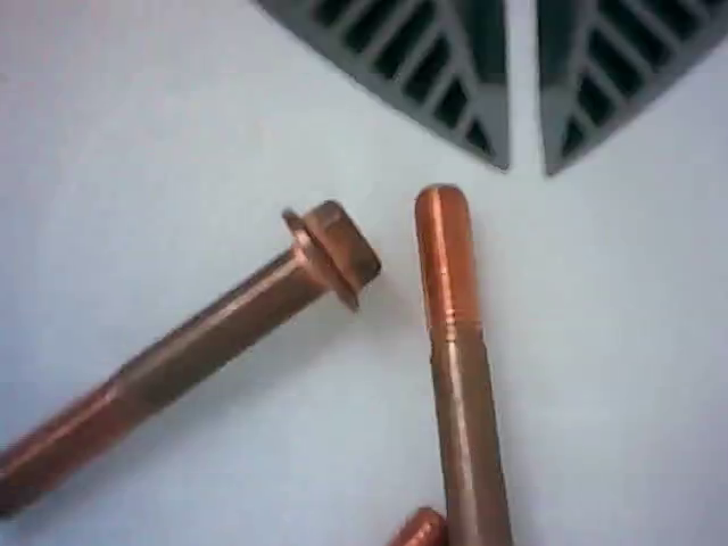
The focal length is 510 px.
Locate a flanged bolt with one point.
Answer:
[217, 330]

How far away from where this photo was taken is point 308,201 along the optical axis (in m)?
0.20
